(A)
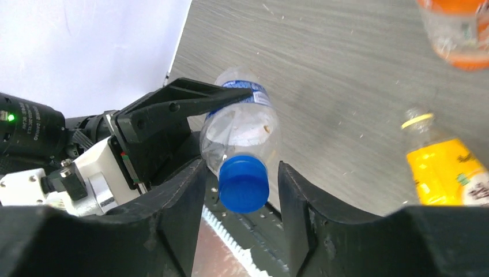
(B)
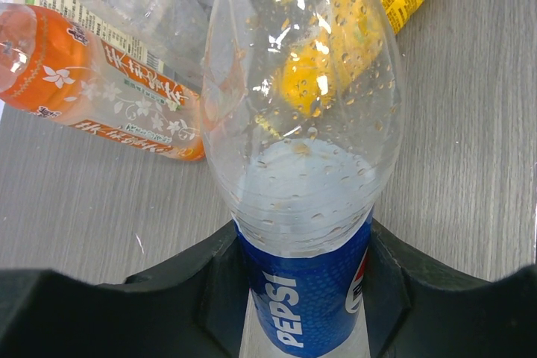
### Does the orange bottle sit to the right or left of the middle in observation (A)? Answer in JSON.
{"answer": "right"}

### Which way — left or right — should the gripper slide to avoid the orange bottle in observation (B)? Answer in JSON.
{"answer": "right"}

